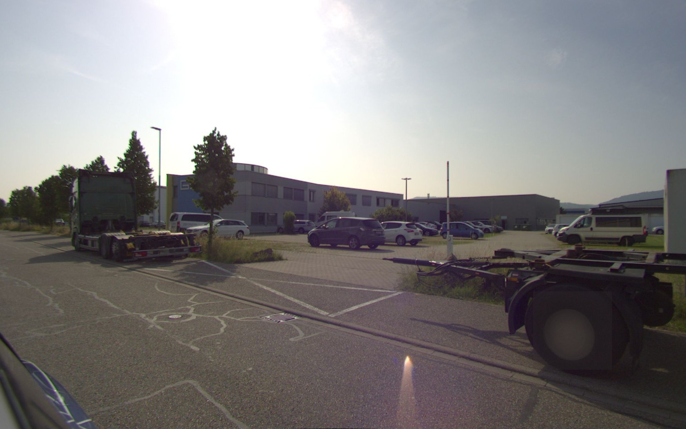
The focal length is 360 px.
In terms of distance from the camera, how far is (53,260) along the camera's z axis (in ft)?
46.2

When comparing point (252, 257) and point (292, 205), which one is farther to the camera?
point (292, 205)

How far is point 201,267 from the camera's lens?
38.6 ft

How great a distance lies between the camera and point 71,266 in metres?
12.3

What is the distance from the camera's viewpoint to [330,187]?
2179 inches

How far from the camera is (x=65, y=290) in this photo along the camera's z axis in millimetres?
7862

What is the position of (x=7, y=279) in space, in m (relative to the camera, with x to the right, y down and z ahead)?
(-8.51, 1.66, 9.19)

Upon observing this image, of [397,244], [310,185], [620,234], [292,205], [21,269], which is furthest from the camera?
[310,185]

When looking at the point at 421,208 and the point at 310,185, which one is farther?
the point at 421,208

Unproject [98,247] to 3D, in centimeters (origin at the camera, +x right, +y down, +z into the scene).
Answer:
(-977, 136, 1456)

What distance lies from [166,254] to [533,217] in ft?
264

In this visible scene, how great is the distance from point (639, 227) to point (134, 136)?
32318 millimetres

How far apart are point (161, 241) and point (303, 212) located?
118 feet

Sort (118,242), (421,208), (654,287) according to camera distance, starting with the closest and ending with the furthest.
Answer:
(654,287)
(118,242)
(421,208)

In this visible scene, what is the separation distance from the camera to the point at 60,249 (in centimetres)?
1938

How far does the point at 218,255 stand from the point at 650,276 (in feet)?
41.8

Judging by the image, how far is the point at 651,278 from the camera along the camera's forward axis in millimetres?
3140

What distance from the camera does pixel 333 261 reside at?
12.9m

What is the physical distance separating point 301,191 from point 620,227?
35.2 metres

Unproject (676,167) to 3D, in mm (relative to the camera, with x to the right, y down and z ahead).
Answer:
(10376, -1358, 10930)

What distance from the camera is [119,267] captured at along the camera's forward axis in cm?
1211

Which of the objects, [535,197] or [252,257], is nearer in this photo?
[252,257]

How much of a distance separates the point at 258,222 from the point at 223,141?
27202 mm
